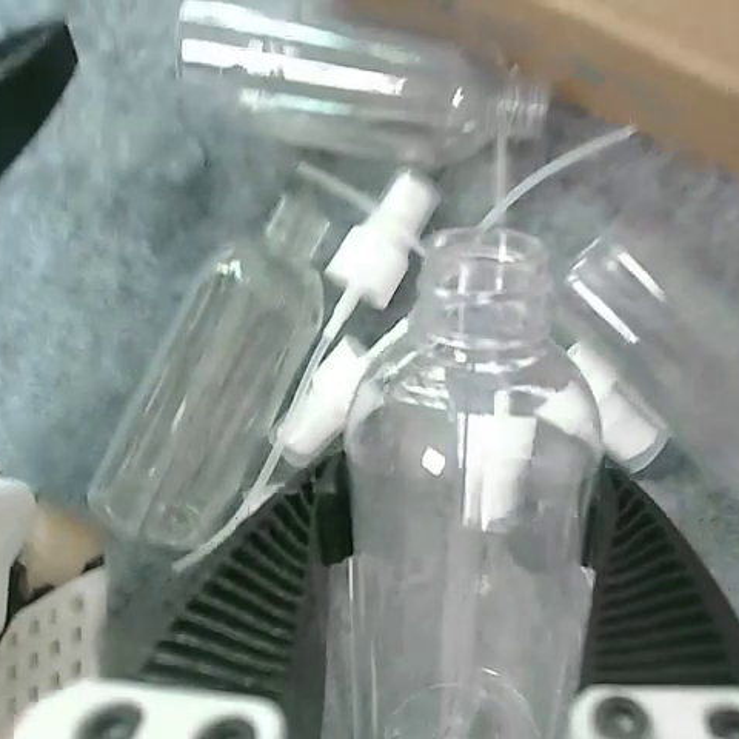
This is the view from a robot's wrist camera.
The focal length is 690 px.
Prompt: Taking the cardboard box located at <719, 77> as the reference point, is the white cap located at <370, 265> to the right or to the left in the picture?
Response: left

Prompt: State whether the cardboard box located at <719, 77> lies to the right or left of the bottle located at <191, 431> as seen in the image.
Response: right

Prompt: Based on the photo, is the bottle located at <191, 431> narrow enough to grip with fingers that open to 8 cm?
Response: Yes.

Prompt: With respect to the image's vertical axis, is the bottle located at <191, 431> displaced down or up from the white cap located at <370, 265>?
Response: down

Prompt: Relative to the photo, should the white cap located at <370, 265> be pushed down or up so it arrives at the cardboard box located at <719, 77>?
Response: up

